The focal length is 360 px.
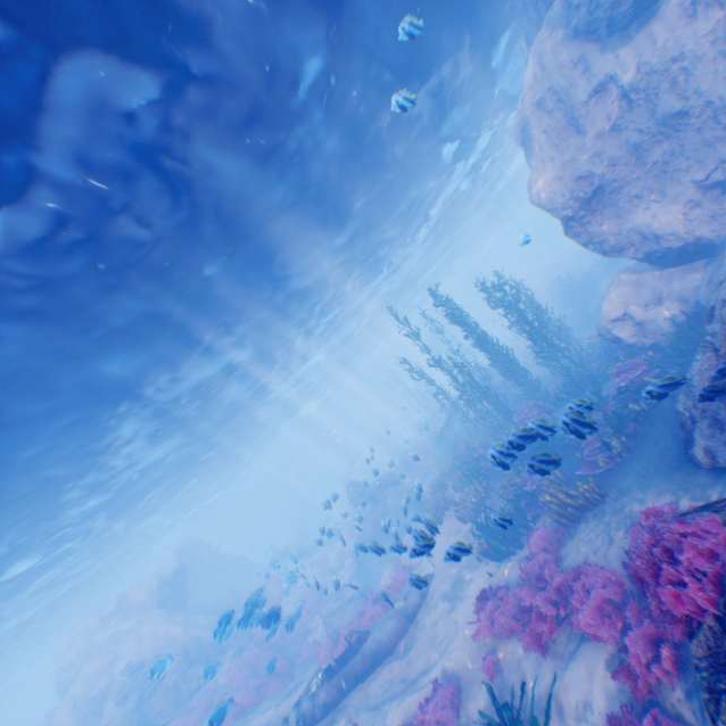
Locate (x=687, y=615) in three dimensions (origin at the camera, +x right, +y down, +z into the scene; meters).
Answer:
(3.52, 2.73, 3.95)

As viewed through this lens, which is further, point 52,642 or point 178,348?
point 52,642

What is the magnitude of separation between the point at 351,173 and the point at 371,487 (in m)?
20.7

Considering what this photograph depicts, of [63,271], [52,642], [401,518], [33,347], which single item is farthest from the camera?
[52,642]

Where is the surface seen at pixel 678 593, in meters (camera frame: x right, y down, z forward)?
(3.46, 2.52, 3.99)

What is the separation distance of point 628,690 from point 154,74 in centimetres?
1248

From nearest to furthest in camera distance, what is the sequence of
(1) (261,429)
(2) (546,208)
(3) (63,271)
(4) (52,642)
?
(3) (63,271) < (2) (546,208) < (1) (261,429) < (4) (52,642)

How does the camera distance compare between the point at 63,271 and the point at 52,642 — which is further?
the point at 52,642

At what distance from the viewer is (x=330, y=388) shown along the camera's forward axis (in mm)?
53623

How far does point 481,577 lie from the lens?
11.1 metres

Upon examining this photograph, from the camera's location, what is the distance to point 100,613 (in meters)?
26.4

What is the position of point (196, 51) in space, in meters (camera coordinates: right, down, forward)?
(-3.08, -5.74, 6.71)

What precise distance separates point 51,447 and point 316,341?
699 inches

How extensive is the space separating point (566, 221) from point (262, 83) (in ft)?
31.7

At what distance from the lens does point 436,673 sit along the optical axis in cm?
933

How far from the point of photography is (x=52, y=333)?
913 centimetres

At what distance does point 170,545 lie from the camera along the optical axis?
53552mm

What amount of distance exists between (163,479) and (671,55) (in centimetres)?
3170

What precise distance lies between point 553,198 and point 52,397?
54.8 ft

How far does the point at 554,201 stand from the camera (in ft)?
38.4

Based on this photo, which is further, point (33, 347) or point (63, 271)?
point (33, 347)

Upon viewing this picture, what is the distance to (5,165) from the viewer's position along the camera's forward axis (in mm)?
5898

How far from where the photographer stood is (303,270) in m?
16.9
